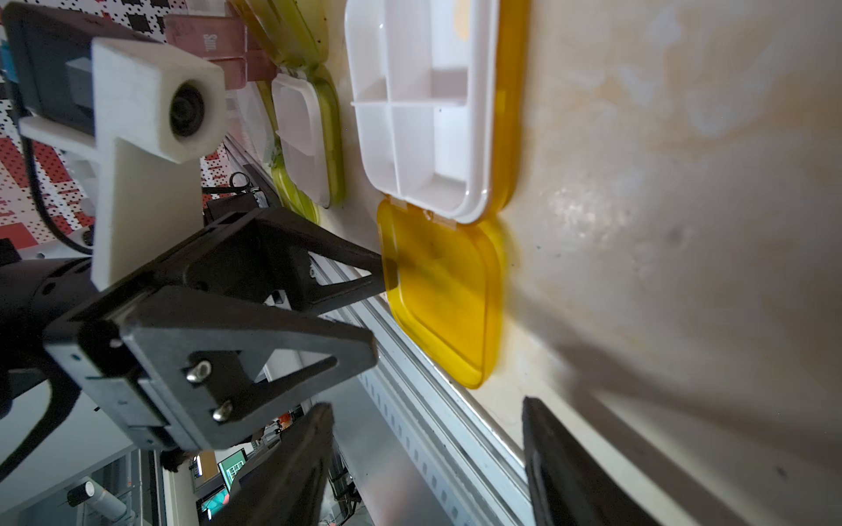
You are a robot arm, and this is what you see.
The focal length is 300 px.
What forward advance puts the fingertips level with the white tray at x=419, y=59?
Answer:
Looks like 4.3 cm.
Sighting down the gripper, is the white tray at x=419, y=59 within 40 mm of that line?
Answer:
no
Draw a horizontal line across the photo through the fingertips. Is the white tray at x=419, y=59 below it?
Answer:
No.
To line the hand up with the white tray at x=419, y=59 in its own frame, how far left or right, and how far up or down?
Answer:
Move 0.2 cm to the left and 9.8 cm up.
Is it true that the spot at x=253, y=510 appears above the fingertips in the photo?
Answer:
No.
